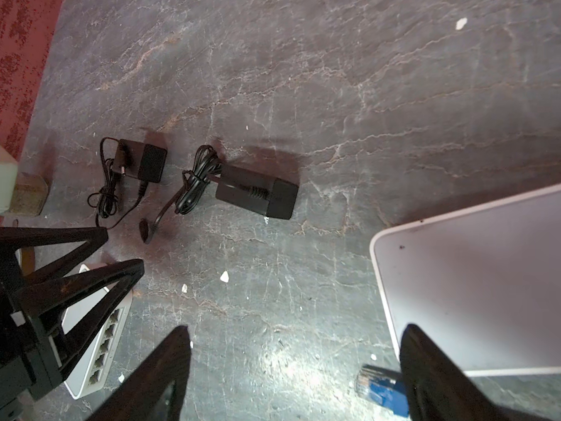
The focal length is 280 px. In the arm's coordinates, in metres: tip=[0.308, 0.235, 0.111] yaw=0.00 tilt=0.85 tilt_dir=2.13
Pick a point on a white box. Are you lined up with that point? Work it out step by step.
White box: pixel (523, 276)
Going straight down, the gripper lands at: (369, 299)
Gap right in the image ≈ 0.076 m
Gap up in the image ≈ 0.016 m
Image right, in the arm's axes = (cos(yaw), sin(yaw)) = (cos(0.00), sin(0.00)) = (1.000, 0.000)
Image up, in the arm's axes = (-sin(yaw), cos(yaw)) = (0.000, 1.000)
Move = gap right * image right + gap up * image up = 0.076 * (1.000, 0.000) + 0.016 * (0.000, 1.000) = (0.076, 0.016) m
Target = tip + move = (0.308, 0.235) + (0.076, 0.016) = (0.384, 0.251) m
Length of the move = sqrt(0.076^2 + 0.016^2) = 0.078 m
Lined up (within 0.02 m)? 0.078 >= 0.02, so no
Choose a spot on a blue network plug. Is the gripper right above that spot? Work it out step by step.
Blue network plug: pixel (381, 383)
Going straight down, the gripper lands at: (369, 299)
Gap right in the image ≈ 0.006 m
Gap up in the image ≈ -0.042 m
Image right, in the arm's axes = (cos(yaw), sin(yaw)) = (cos(0.00), sin(0.00)) = (1.000, 0.000)
Image up, in the arm's axes = (-sin(yaw), cos(yaw)) = (0.000, 1.000)
Move = gap right * image right + gap up * image up = 0.006 * (1.000, 0.000) + (-0.042) * (0.000, 1.000) = (0.006, -0.042) m
Target = tip + move = (0.308, 0.235) + (0.006, -0.042) = (0.314, 0.193) m
Length of the move = sqrt(0.006^2 + (-0.042)^2) = 0.042 m
Lined up (within 0.02 m)? 0.042 >= 0.02, so no
